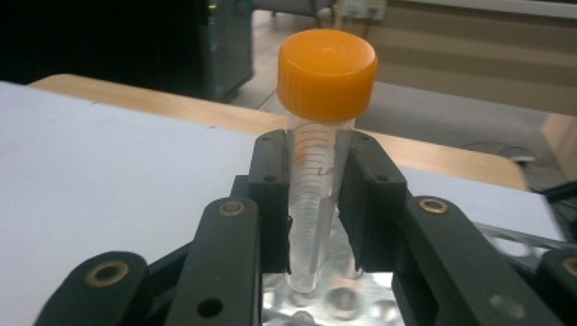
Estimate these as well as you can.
> distance from camera to the tube at (317, 168) in mm? Digits only.
77
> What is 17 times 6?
17 times 6 is 102.
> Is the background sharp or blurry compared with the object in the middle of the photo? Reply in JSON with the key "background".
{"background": "blurry"}
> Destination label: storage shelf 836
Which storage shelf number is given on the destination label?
The label gives storage shelf 836.
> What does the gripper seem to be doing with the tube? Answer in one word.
Gripping
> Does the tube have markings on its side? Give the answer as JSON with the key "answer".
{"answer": "yes"}
